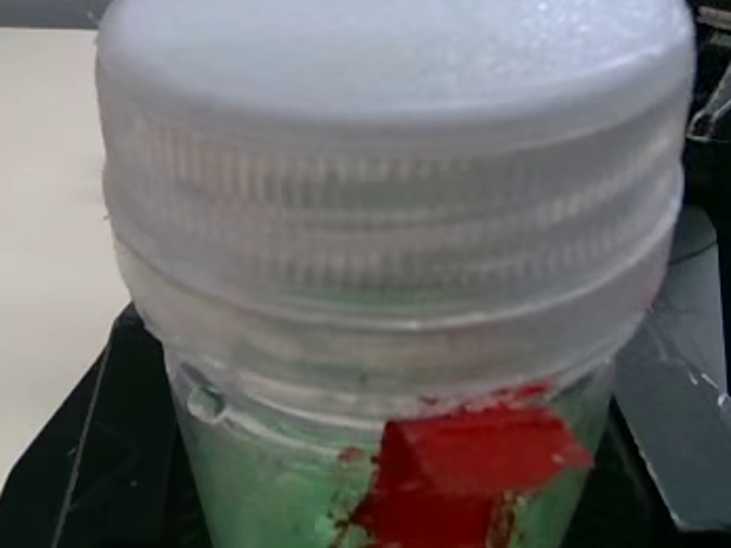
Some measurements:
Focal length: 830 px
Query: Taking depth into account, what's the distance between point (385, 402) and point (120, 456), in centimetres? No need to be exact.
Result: 2 cm
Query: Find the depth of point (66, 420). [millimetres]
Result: 66 mm
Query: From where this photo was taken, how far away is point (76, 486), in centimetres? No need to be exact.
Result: 6 cm
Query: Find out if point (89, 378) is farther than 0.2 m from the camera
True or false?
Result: false
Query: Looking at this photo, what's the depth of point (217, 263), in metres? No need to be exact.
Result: 0.05 m
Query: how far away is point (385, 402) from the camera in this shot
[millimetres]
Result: 56 mm
